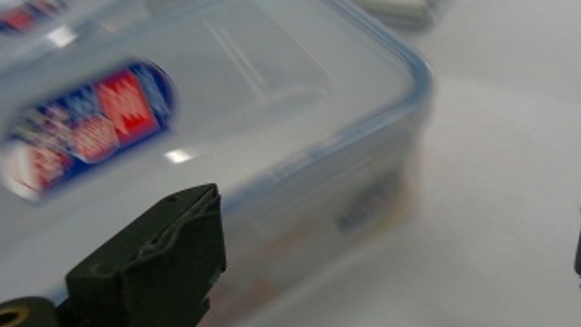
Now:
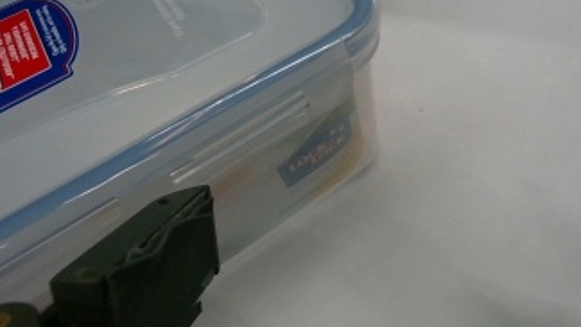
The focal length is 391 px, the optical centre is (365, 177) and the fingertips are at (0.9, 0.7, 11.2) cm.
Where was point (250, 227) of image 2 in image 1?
[304, 268]
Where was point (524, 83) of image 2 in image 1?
[557, 141]
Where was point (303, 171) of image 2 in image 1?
[357, 220]
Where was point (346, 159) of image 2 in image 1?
[396, 210]
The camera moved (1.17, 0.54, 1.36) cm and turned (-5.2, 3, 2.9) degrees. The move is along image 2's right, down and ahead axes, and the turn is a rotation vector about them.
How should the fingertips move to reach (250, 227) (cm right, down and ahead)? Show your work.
In image 1: (304, 268)
Lens distortion: small
With the camera's turn undone = (304, 268) rotated by (5.2, -3, -2.9) degrees = (288, 235)
Disparity in x = 288 − 250 = 38 px
Pixels from centre = 288 − 365 = -77 px
Depth = (focal length × move right − pixels from centre × move ahead) / disparity = (391 × 1.17 − (-77) × 1.36) / 38 = (457.47 − (-104.72)) / 38 = 562.19 / 38 = 14.8 cm
Right of the camera = (x − centre x) × depth / focal length = (250 − 365) × 14.8 / 391 = -4.4 cm
Down from the camera = (y − centre y) × depth / focal length = (227 − 177) × 14.8 / 391 = 1.9 cm
Offset = (right, down, depth) − fingertips = (-4.4, 1.9, 14.8) − (0.9, 0.7, 11.2) = (-5.3, 1.2, 3.6) cm
Is that point where the fingertips would close? no
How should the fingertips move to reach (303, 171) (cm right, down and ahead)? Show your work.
In image 1: (357, 220)
Lens distortion: small
With the camera's turn undone = (357, 220) rotated by (5.2, -3, -2.9) degrees = (338, 185)
Disparity in x = 338 − 303 = 35 px
Pixels from centre = 338 − 365 = -27 px
Depth = (focal length × move right − pixels from centre × move ahead) / disparity = (391 × 1.17 − (-27) × 1.36) / 35 = (457.47 − (-36.72)) / 35 = 494.19 / 35 = 14.1 cm
Right of the camera = (x − centre x) × depth / focal length = (303 − 365) × 14.1 / 391 = -2.2 cm
Down from the camera = (y − centre y) × depth / focal length = (171 − 177) × 14.1 / 391 = -0.2 cm
Offset = (right, down, depth) − fingertips = (-2.2, -0.2, 14.1) − (0.9, 0.7, 11.2) = (-3.1, -0.9, 2.9) cm
Is that point where the fingertips would close? no
